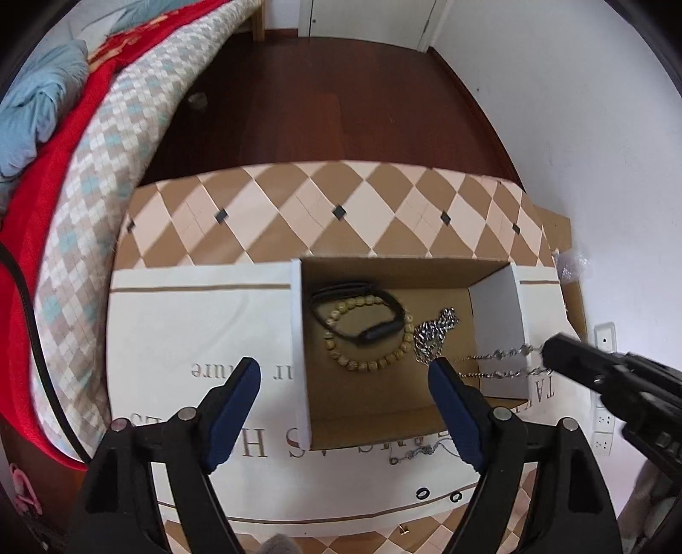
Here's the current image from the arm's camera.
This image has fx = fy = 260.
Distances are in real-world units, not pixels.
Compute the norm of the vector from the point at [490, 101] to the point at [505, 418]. 1467 mm
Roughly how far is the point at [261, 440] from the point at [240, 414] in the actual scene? 134 mm
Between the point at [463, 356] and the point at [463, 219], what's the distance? 158 mm
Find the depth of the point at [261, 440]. 189 mm
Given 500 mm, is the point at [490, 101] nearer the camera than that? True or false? false
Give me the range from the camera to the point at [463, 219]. 279 mm
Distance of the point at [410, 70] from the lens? 1145 mm
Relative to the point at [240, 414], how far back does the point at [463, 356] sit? 146 mm
